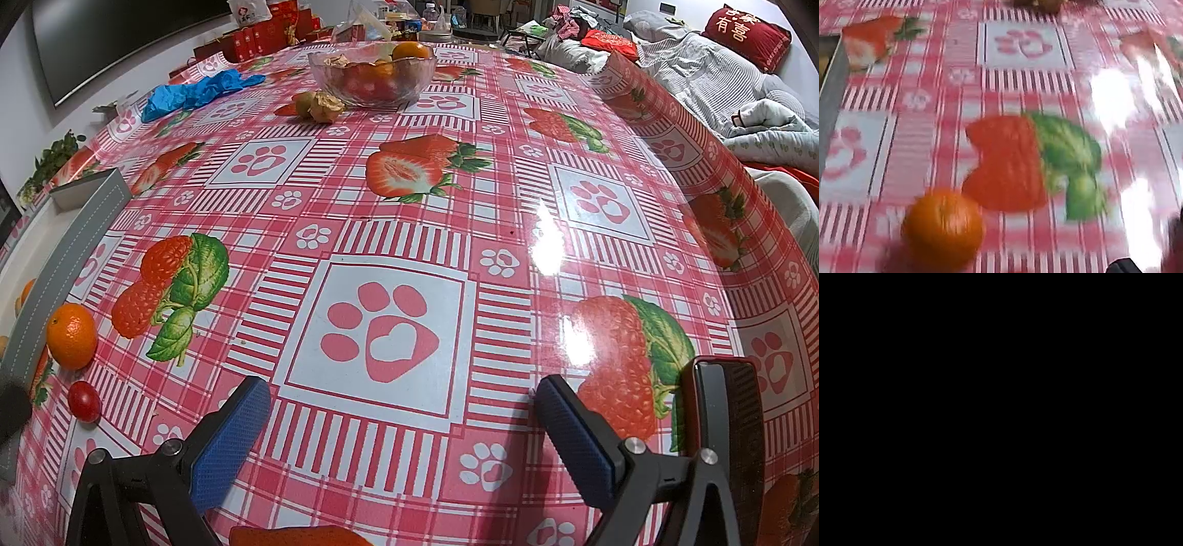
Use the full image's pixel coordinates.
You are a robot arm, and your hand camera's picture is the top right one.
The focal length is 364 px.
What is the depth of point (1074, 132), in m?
0.227
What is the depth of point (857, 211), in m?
0.195
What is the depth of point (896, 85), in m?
0.261
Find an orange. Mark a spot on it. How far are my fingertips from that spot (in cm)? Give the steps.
Where the fingertips would meet: pixel (952, 251), depth ~ 13.1 cm
Orange: pixel (943, 229), depth ~ 15.3 cm
Ahead = object depth - fingertip depth = 15.3 - 13.1 = 2.2 cm
Right of the fingertips ~ -0.4 cm
Down from the fingertips ~ -0.4 cm
Total distance = sqrt(ahead**2 + right**2 + down**2) = sqrt(2.2**2 + (-0.4)**2 + (-0.4)**2) = 2.3 cm
